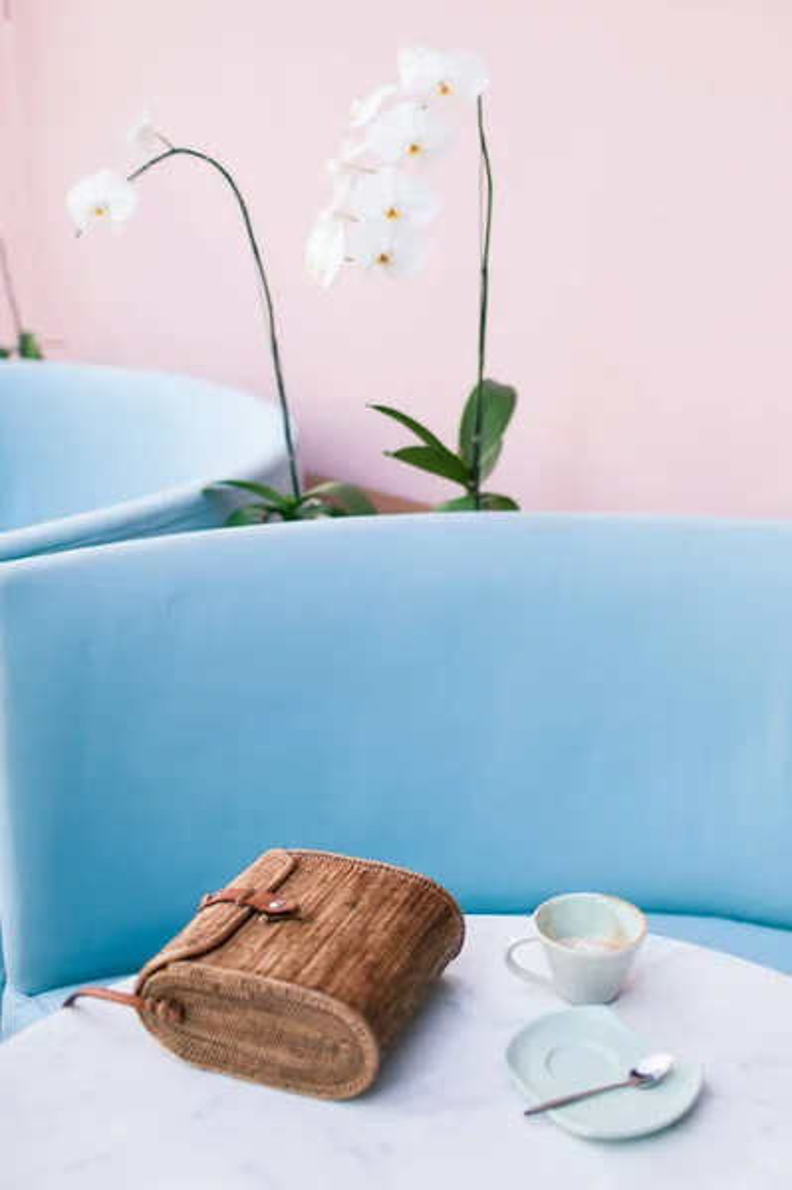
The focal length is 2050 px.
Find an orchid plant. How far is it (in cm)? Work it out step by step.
Position in the image: (397, 240)
Edge pixels: (397, 58), (461, 510)
Size in pixels = √((461 - 397)² + (510 - 58)²) = 457 px
Actual size ≈ 45.9 cm
Distance from the camera = focal length · actual size / size in pixels = 2050 · 45.9 / 457 = 205.9 cm
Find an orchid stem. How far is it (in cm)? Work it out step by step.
Position in the image: (483, 310)
Edge pixels: (479, 96), (479, 508)
Size in pixels = 508 - 96 = 412 px
Actual size ≈ 47.2 cm
Distance from the camera = focal length · actual size / size in pixels = 2050 · 47.2 / 412 = 234.9 cm
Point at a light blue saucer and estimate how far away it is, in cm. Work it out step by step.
Position in the image: (596, 1066)
Edge pixels: (511, 1044), (689, 1109)
Size in pixels = √((689 - 511)² + (1109 - 1044)²) = 189 px
Actual size ≈ 13.3 cm
Distance from the camera = focal length · actual size / size in pixels = 2050 · 13.3 / 189 = 144.3 cm
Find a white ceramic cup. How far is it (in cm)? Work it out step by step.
Position in the image: (584, 947)
Edge pixels: (515, 974), (646, 919)
Size in pixels = √((646 - 515)² + (974 - 919)²) = 142 px
Actual size ≈ 10.7 cm
Distance from the camera = focal length · actual size / size in pixels = 2050 · 10.7 / 142 = 154.5 cm
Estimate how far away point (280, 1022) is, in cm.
143.1
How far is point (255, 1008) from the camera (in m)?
1.44
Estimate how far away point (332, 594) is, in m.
2.03
